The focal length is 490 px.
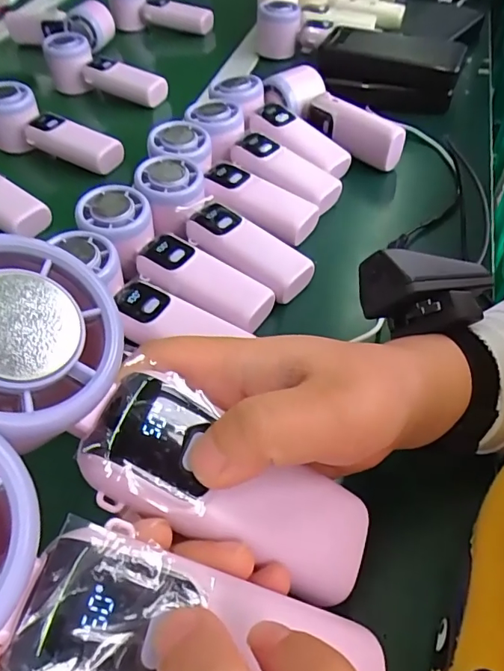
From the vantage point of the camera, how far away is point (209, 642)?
0.105m

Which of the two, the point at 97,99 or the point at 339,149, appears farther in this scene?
the point at 97,99

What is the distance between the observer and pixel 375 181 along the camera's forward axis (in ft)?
1.580

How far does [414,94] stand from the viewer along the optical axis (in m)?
0.534

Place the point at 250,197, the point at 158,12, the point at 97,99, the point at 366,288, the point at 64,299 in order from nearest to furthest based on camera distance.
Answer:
the point at 64,299 → the point at 366,288 → the point at 250,197 → the point at 97,99 → the point at 158,12

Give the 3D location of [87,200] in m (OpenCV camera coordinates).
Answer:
(-0.126, -0.104, 0.377)

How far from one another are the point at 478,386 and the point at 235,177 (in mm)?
286

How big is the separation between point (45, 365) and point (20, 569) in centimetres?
4.9

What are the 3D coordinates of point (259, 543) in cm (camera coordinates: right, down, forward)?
(0.3, 6.9, 15.9)

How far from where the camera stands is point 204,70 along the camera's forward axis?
0.803 metres

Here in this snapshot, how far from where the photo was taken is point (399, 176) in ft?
1.568

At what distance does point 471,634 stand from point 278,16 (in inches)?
27.89

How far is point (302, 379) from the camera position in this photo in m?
0.165

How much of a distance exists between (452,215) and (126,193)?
0.282 meters

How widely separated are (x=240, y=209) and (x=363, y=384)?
27.7 cm

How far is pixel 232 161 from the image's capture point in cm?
45.8

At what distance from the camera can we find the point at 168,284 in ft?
1.158

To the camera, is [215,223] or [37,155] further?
[37,155]

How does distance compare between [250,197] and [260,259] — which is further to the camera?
[250,197]

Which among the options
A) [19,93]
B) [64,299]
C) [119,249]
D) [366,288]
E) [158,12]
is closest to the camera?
[64,299]

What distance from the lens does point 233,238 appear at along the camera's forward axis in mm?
378

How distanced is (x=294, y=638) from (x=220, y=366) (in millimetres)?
87

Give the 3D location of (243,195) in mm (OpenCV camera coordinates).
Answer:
(-7, -118, 413)
